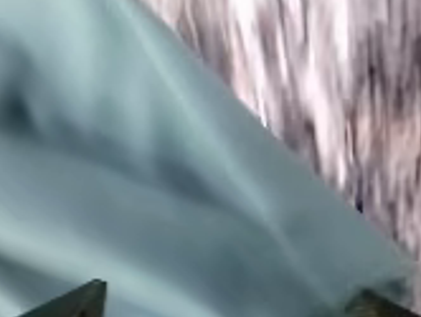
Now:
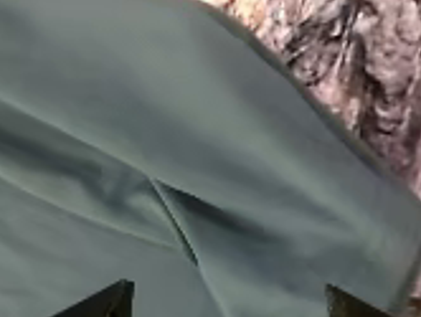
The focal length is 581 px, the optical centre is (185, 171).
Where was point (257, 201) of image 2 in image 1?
out of view
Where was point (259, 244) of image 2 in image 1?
out of view
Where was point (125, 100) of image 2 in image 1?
out of view
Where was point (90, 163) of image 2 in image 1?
out of view
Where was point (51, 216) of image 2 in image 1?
out of view
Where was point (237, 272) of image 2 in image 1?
out of view
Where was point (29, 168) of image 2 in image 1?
out of view
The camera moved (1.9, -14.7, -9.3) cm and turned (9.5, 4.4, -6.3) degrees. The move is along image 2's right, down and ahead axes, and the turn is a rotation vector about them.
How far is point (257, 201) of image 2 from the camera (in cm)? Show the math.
In image 1: out of view, so can't triangulate
Depth: about 29.8 cm
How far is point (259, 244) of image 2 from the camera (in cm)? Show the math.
In image 1: out of view, so can't triangulate
Depth: about 30.5 cm
